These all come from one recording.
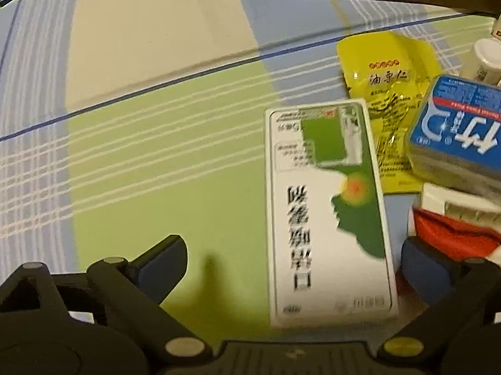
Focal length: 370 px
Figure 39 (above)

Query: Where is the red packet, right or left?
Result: right
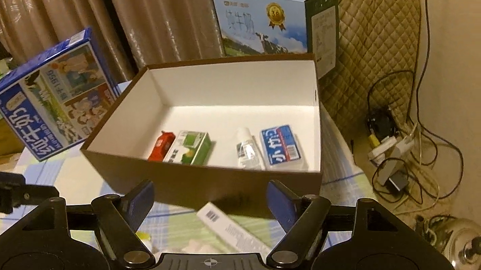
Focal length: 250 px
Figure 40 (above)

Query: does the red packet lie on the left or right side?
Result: left
